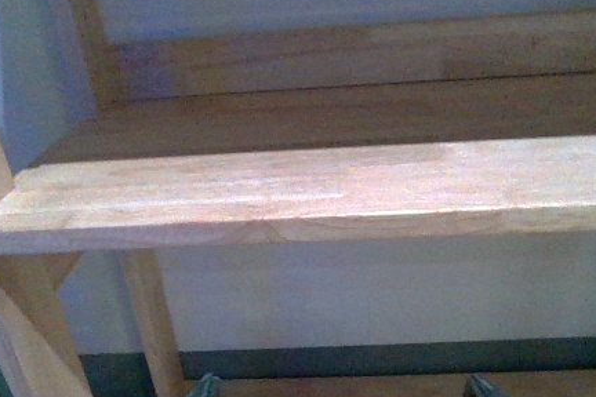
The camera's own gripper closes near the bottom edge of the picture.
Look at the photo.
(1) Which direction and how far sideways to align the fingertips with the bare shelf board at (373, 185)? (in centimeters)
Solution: right by 4.0 cm
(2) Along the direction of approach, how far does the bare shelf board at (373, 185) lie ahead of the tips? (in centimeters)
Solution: 23.6 cm
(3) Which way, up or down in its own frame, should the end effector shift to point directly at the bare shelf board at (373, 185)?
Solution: down
